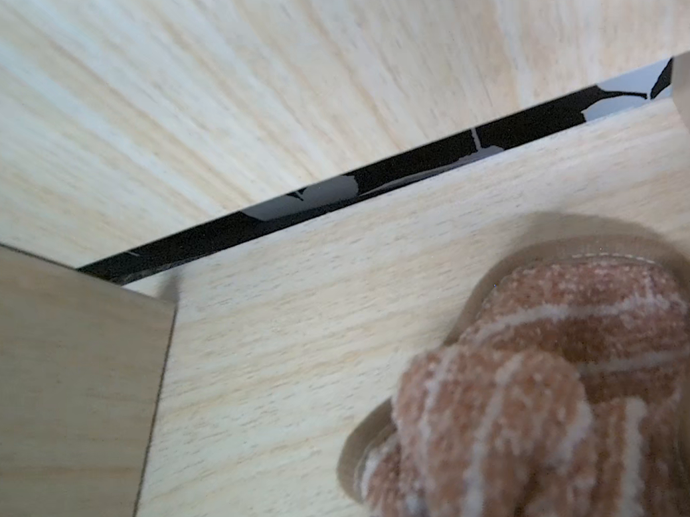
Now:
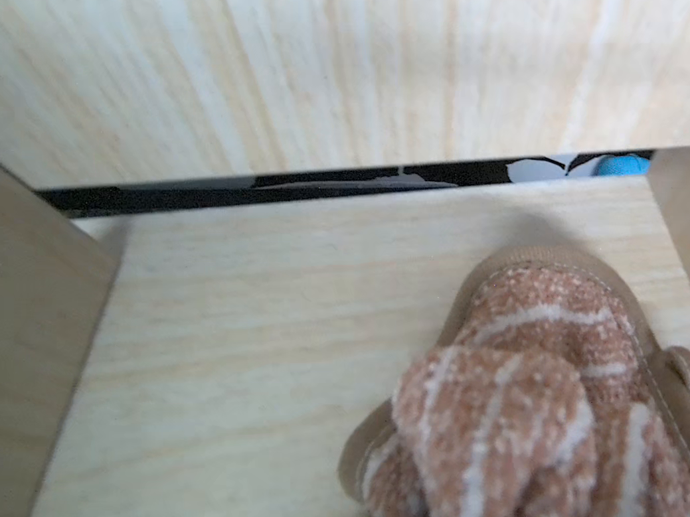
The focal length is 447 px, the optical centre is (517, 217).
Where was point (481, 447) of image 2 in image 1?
moved
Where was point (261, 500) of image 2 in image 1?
[293, 509]
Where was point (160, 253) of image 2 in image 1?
[206, 293]
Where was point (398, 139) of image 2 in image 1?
[336, 145]
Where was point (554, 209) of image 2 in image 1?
[559, 166]
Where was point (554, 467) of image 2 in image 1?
moved
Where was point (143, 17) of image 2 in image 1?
[39, 109]
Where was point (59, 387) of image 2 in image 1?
[138, 424]
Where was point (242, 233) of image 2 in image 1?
[266, 262]
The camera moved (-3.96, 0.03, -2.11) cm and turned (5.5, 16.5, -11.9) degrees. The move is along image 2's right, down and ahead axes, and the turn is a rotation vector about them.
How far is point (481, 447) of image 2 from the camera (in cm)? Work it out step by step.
Same point in image 1: it moved, so can't triangulate
Depth by eye ≈ 6.4 cm
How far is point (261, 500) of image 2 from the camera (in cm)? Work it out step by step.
Same point in image 1: (293, 509)
Lens distortion: small, but non-square pixels can throw off triangulation
Depth by eye ≈ 10.6 cm
